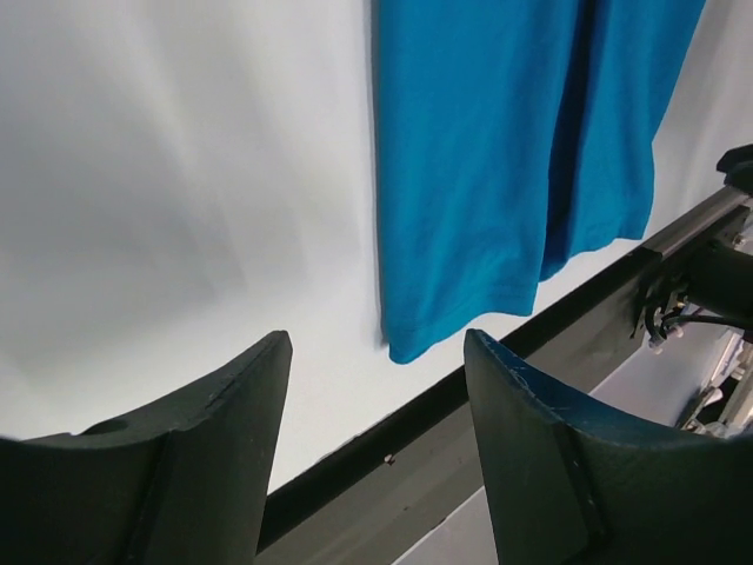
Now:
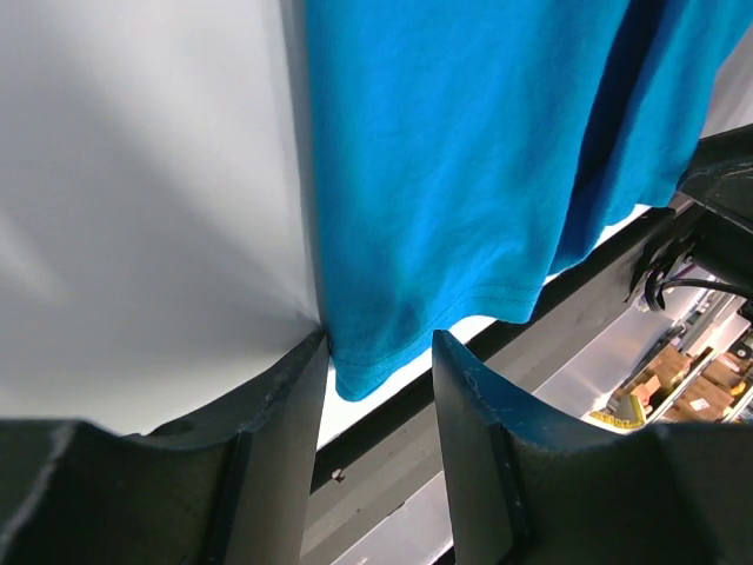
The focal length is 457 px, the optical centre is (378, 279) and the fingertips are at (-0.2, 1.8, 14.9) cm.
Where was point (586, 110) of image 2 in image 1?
[547, 153]
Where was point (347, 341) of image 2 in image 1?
[400, 309]
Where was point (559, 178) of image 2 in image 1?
[537, 199]
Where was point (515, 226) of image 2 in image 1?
[511, 237]
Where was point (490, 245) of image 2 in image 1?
[494, 250]
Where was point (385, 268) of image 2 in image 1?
[423, 256]
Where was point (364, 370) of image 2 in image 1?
[411, 334]
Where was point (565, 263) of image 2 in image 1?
[553, 269]
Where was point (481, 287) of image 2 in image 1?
[492, 287]
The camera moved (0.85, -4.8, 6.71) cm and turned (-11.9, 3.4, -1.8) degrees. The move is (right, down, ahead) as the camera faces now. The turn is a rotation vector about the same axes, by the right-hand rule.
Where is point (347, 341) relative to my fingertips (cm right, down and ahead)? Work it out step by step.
In image 1: (400, 309)
Lens distortion: small
Corrected for the turn = (400, 309) rotated by (11.9, -3.4, 1.8) degrees = (373, 214)
Disparity in y = 214 - 341 = -127 px
Pixels from centre = 214 - 279 = -65 px
Depth = (focal length · move down - pixels from centre · move ahead) / disparity = (457 · (-4.8) - (-65) · 6.71) / (-127) = (-2193.6 - (-436.15)) / (-127) = -1757.45 / (-127) = 13.8 cm
Right of the camera = (x - centre x) · depth / focal length = (347 - 378) · 13.8 / 457 = -0.9 cm
Down from the camera = (y - centre y) · depth / focal length = (341 - 279) · 13.8 / 457 = 1.9 cm
Offset = (right, down, depth) - fingertips = (-0.9, 1.9, 13.8) - (-0.2, 1.8, 14.9) = (-0.7, 0.1, -1.1) cm
Between the fingers? yes
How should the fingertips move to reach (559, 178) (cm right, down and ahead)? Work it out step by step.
In image 1: (537, 199)
Lens distortion: small
Corrected for the turn = (537, 199) rotated by (11.9, -3.4, 1.8) degrees = (520, 104)
Disparity in y = 104 - 178 = -74 px
Pixels from centre = 104 - 279 = -175 px
Depth = (focal length · move down - pixels from centre · move ahead) / disparity = (457 · (-4.8) - (-175) · 6.71) / (-74) = (-2193.6 - (-1174.25)) / (-74) = -1019.35 / (-74) = 13.8 cm
Right of the camera = (x - centre x) · depth / focal length = (559 - 378) · 13.8 / 457 = 5.5 cm
Down from the camera = (y - centre y) · depth / focal length = (178 - 279) · 13.8 / 457 = -3.0 cm
Offset = (right, down, depth) - fingertips = (5.5, -3.0, 13.8) - (-0.2, 1.8, 14.9) = (5.7, -4.8, -1.1) cm
Between the fingers? no
